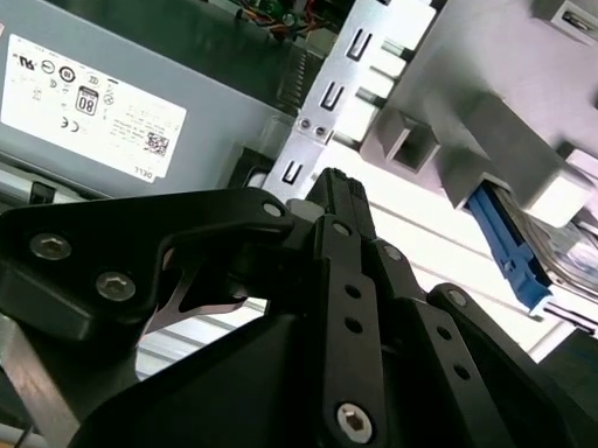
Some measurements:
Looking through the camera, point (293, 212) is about 131 millimetres away.
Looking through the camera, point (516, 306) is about 460 millimetres away.
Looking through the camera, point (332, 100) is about 184 millimetres away.
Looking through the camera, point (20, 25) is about 189 millimetres away.
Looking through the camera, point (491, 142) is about 313 millimetres away.
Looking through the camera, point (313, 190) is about 160 millimetres away.
